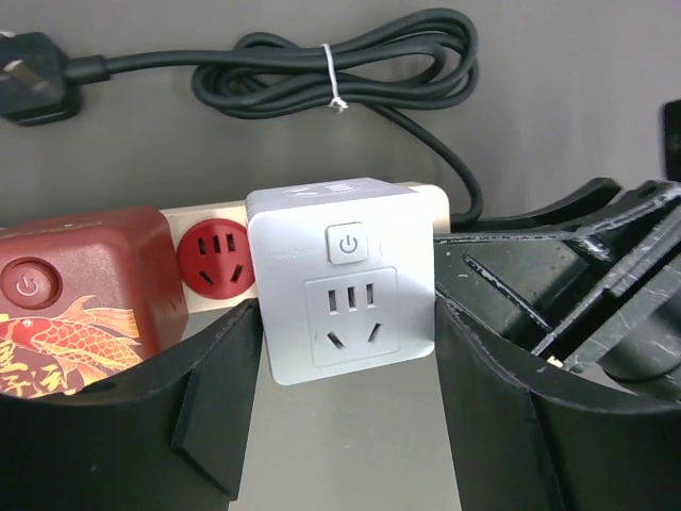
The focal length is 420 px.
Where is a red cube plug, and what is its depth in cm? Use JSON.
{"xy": [80, 287], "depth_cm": 13.3}
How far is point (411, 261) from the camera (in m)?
0.138
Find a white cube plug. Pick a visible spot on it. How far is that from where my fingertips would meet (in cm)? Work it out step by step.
Where the fingertips would meet: pixel (348, 309), depth ≈ 14.9 cm
White cube plug: pixel (343, 277), depth ≈ 13.2 cm
Ahead = object depth - fingertip depth = 13.2 - 14.9 = -1.7 cm
Right of the fingertips ≈ -0.2 cm
Down from the fingertips ≈ -1.2 cm
Total distance = sqrt(ahead^2 + right^2 + down^2) = sqrt((-1.7)^2 + (-0.2)^2 + (-1.2)^2) = 2.1 cm
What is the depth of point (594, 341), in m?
0.181
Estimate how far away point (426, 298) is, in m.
0.142
